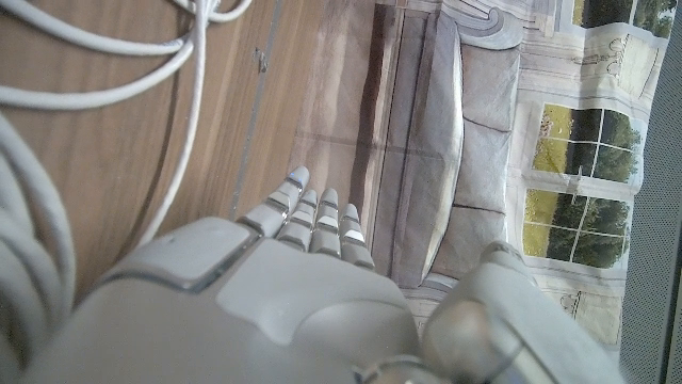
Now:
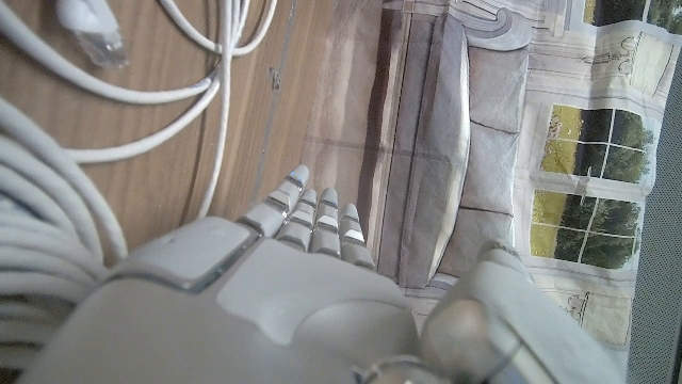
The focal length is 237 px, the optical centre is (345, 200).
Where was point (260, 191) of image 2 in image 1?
[245, 180]
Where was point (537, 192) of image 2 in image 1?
[529, 191]
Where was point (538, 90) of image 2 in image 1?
[529, 89]
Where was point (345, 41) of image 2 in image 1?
[338, 35]
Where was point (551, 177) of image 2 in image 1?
[543, 176]
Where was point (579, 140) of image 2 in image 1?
[569, 139]
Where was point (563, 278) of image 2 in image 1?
[555, 278]
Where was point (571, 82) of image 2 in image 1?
[561, 82]
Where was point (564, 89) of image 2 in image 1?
[554, 88]
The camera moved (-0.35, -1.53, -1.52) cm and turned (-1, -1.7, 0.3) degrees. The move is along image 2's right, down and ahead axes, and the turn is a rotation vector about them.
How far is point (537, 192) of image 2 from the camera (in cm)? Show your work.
Match in image 1: (529, 191)
Lens distortion: small
Corrected for the turn = (529, 191) rotated by (1, 1.7, -0.3) degrees = (541, 186)
Shift in y = 186 − 192 = -6 px, too small to triangulate
Depth ≈ 58.6 cm
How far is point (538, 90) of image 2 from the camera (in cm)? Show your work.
Match in image 1: (529, 89)
Lens distortion: small, but non-square pixels can throw off triangulation
Depth ≈ 57.4 cm
